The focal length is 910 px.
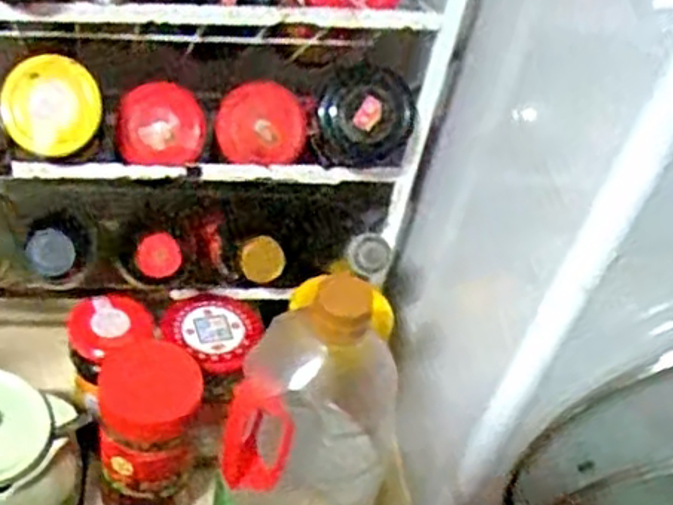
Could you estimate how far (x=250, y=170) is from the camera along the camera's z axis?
2.129 feet

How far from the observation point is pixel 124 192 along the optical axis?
662 millimetres

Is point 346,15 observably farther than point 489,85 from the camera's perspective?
No

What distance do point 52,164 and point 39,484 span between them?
22.7cm

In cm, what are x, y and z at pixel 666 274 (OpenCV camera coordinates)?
(16.5, 1.3, 49.5)

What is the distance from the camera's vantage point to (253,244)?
66.4cm

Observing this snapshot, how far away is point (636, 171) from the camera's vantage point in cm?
45.2

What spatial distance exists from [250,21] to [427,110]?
0.450ft

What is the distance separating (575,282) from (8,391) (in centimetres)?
38.5

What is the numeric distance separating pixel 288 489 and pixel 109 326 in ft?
0.624

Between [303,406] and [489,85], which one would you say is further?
[489,85]

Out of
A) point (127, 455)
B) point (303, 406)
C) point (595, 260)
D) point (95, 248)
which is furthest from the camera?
point (95, 248)

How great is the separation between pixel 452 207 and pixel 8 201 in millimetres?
336

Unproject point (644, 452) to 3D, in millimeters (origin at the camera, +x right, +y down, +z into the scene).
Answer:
(185, 123, 581)

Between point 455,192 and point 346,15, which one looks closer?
point 346,15

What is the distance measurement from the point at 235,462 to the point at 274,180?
0.668 feet

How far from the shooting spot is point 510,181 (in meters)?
0.688

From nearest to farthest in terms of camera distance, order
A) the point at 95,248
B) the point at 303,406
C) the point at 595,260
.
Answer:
the point at 595,260
the point at 303,406
the point at 95,248

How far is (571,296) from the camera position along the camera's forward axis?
50.3 centimetres

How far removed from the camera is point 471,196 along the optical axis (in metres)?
0.696

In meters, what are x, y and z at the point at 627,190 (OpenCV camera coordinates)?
(0.135, -0.028, 0.459)

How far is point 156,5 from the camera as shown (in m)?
0.558

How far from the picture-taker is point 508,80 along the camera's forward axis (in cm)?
65.4
